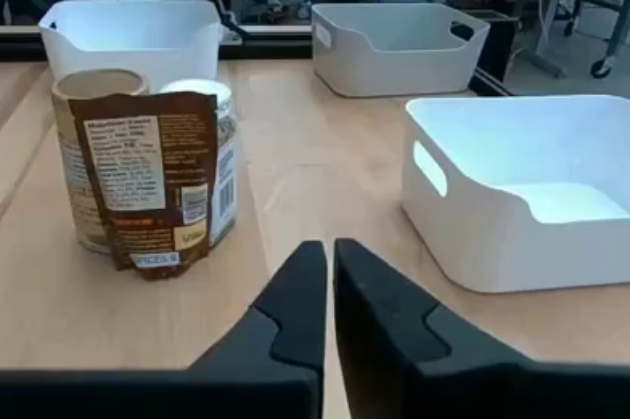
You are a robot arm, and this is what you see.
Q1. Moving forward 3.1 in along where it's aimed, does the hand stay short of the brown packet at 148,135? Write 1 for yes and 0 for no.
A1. 1

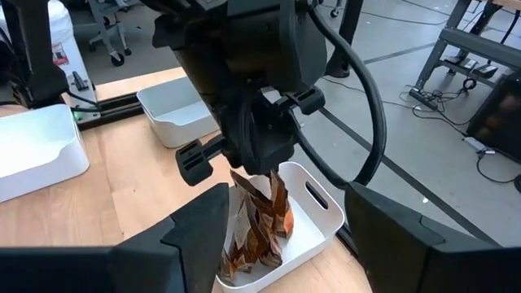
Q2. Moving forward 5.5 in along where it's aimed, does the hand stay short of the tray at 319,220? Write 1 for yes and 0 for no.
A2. 1

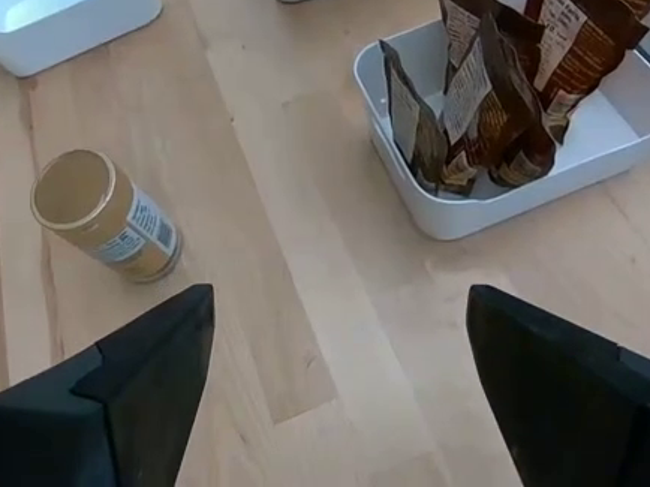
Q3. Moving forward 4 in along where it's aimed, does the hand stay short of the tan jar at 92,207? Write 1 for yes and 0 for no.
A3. 1

